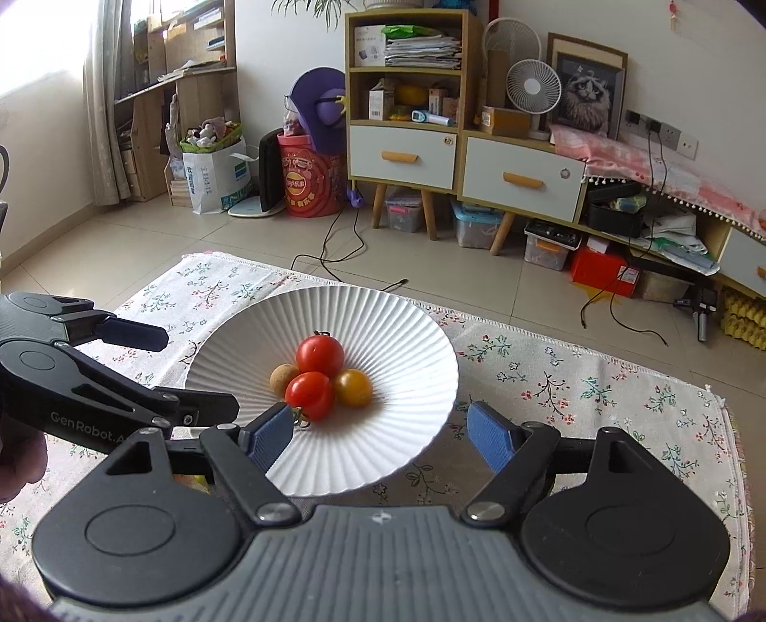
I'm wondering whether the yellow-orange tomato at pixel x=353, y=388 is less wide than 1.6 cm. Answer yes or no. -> no
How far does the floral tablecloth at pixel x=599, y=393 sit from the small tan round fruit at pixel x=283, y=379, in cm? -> 27.7 cm
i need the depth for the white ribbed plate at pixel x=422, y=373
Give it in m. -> 0.264 m
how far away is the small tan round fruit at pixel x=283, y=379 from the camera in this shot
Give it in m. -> 0.264 m
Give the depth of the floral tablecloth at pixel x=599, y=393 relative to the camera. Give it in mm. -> 280 mm
